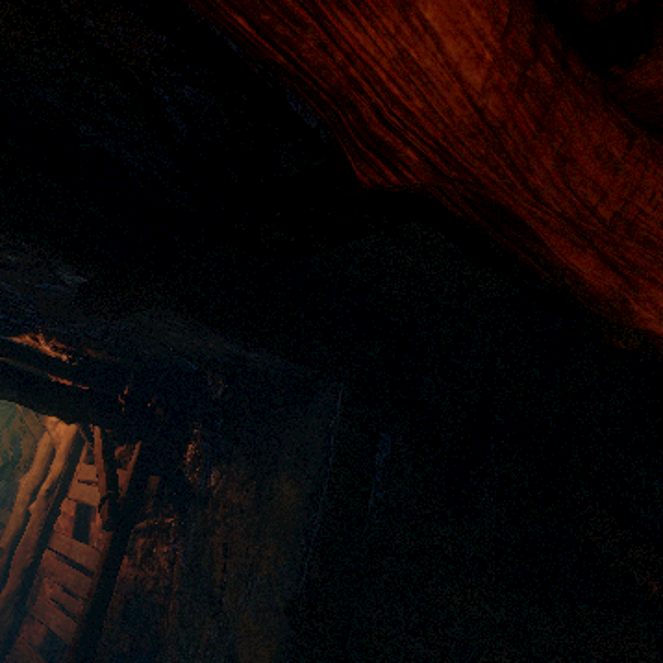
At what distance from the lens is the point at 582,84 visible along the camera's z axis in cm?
97

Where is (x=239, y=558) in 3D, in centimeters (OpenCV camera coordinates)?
(-90, 214, 584)

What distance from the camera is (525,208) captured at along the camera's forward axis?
1.07 meters

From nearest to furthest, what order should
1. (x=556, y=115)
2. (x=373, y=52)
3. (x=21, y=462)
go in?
(x=373, y=52), (x=556, y=115), (x=21, y=462)

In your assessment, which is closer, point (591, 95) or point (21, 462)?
point (591, 95)

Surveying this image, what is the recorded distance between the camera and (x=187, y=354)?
6.16 meters

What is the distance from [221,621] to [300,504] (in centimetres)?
135

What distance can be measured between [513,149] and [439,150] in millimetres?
127

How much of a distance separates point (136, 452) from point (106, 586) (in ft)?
4.65

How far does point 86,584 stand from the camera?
740 centimetres

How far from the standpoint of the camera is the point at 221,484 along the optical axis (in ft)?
21.0

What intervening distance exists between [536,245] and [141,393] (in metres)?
6.63

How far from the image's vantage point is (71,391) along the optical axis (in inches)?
249

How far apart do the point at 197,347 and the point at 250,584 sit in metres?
2.22

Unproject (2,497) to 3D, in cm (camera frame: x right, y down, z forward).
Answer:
(-692, 342, 1246)

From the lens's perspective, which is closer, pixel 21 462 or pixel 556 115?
pixel 556 115

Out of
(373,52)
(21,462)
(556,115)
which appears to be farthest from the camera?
(21,462)

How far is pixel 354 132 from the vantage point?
92 cm

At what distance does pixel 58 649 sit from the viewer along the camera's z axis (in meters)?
8.57

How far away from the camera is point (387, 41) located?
797 mm

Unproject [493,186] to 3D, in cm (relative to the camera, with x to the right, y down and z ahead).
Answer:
(28, -26, 103)

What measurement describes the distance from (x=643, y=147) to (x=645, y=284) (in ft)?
1.11
